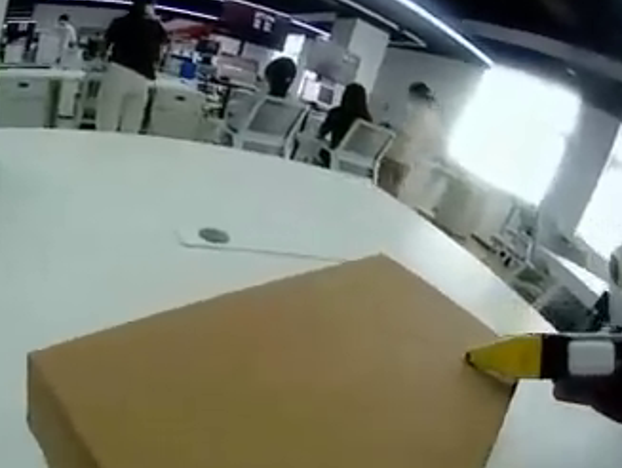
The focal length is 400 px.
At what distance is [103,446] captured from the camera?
0.315 feet

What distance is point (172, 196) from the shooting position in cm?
57.8

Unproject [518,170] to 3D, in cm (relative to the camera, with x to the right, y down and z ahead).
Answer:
(244.8, -86.9, 426.9)

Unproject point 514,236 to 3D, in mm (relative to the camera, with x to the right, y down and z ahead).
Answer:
(2131, -82, 3830)

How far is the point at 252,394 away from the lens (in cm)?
13.5

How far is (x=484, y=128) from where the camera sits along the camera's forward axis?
4.614 meters

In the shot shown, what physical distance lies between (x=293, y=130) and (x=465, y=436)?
2.723 metres

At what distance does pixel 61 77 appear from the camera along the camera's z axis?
243.7 cm

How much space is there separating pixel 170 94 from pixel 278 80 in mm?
860

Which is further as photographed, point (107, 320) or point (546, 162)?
point (546, 162)

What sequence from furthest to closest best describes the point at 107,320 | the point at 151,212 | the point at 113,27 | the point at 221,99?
1. the point at 221,99
2. the point at 113,27
3. the point at 151,212
4. the point at 107,320

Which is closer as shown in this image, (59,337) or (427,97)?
(59,337)

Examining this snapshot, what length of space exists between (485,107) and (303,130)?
267.7 cm

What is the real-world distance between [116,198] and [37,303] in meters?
0.268

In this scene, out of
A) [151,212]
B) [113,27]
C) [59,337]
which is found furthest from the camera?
[113,27]

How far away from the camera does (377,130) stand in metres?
2.907

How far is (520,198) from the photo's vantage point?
4234 millimetres

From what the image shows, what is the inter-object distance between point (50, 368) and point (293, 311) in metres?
0.116

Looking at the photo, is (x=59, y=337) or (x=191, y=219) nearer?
(x=59, y=337)

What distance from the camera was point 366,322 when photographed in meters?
0.208

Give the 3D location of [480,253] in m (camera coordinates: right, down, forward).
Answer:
(1.845, 0.130, 4.102)

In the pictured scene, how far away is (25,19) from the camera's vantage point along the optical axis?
13.386 feet

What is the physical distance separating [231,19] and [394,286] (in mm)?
3069
